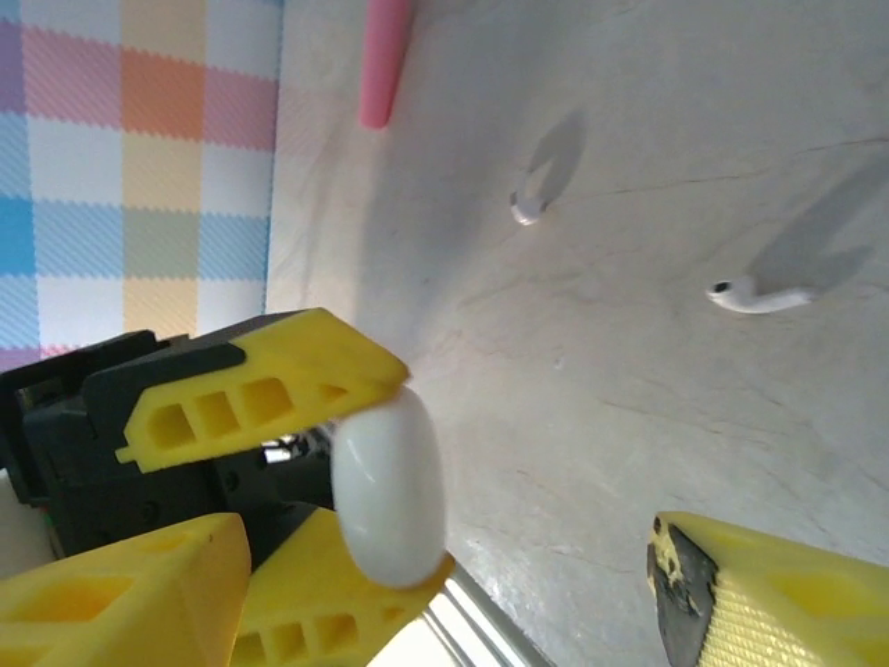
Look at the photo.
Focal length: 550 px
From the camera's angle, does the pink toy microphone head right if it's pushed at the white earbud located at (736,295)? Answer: yes
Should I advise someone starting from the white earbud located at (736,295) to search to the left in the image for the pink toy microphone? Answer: yes
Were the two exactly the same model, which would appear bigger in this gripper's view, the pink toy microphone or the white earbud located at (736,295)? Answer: the white earbud
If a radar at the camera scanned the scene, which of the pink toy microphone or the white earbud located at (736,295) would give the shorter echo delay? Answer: the white earbud
